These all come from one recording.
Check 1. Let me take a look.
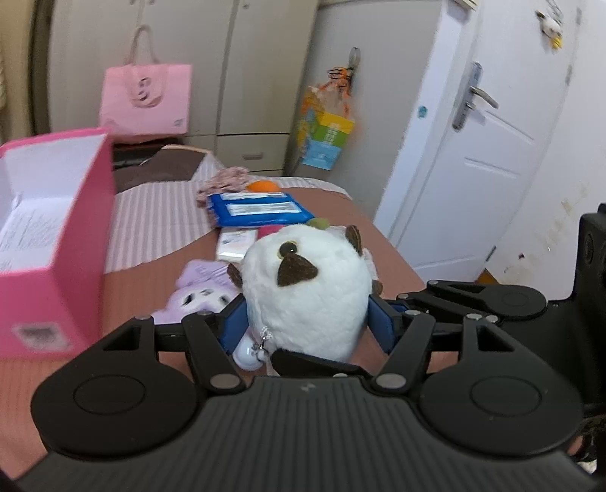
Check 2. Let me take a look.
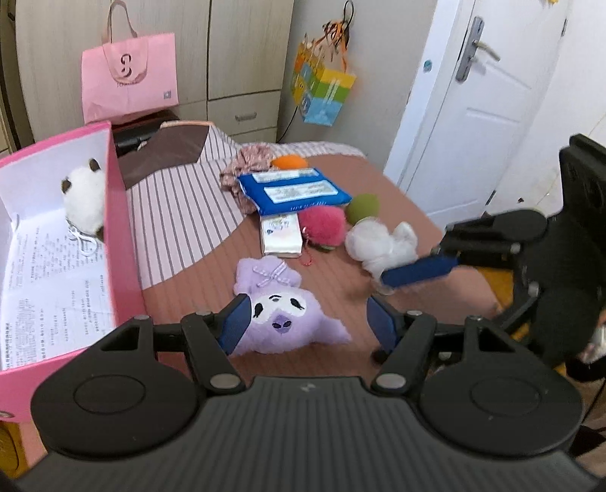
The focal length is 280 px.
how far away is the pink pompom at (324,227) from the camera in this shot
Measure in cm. It's about 31.0 centimeters away.
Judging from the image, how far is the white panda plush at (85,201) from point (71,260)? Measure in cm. Best guess: 7.3 centimeters.
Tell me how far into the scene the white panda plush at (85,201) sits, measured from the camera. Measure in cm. About 24.2 centimeters.
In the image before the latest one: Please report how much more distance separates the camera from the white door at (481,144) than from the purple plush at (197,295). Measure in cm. The white door at (481,144) sits 57.1 centimeters further back.
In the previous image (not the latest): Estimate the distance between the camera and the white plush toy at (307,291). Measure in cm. Roughly 12.7 centimeters.
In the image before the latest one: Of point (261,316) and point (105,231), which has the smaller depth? Point (261,316), by the look of it.
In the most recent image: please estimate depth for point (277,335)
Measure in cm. The depth is 21.5 centimeters.
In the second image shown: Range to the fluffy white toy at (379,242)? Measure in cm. 28.9 centimeters from the camera.
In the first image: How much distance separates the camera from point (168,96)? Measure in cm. Point (168,96) sits about 77.9 centimeters away.
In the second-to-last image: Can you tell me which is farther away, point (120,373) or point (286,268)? Point (286,268) sits farther back.
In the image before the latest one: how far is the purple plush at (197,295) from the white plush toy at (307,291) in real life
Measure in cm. The distance is about 14.4 centimeters.
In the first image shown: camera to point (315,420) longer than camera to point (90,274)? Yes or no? No
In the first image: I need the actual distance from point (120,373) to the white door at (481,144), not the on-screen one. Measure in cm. roughly 105.6 centimeters
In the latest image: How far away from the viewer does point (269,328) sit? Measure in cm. The camera is 21.5 centimeters from point (269,328).
